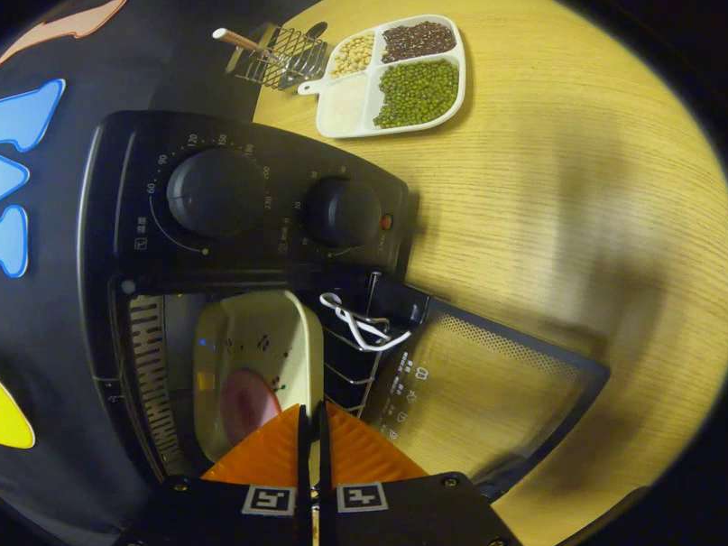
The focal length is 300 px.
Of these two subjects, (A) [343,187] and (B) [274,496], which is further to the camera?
(A) [343,187]

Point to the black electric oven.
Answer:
[234, 254]

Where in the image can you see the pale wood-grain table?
(540, 226)

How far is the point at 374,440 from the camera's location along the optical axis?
0.315ft

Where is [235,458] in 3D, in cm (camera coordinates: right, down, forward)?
(-4.2, 7.5, 7.5)

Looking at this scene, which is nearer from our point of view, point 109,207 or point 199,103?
point 109,207

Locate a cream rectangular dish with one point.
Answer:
(262, 353)

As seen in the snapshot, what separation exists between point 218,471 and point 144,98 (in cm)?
50.8

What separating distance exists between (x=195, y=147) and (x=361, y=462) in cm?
14.0

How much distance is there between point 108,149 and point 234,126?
4.9cm

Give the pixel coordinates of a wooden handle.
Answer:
(242, 41)

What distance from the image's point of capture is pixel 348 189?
0.392ft

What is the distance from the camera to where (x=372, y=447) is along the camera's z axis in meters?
0.09

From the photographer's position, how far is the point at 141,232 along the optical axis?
7.5 cm

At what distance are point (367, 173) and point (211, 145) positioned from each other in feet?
0.27

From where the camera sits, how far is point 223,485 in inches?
2.08

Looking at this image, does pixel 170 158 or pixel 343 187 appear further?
pixel 343 187

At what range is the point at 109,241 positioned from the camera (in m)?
0.07

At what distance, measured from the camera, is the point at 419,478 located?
0.208 ft

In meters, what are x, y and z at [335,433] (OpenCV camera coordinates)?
(-0.009, 0.074, 0.101)

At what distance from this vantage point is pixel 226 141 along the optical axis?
0.296 feet
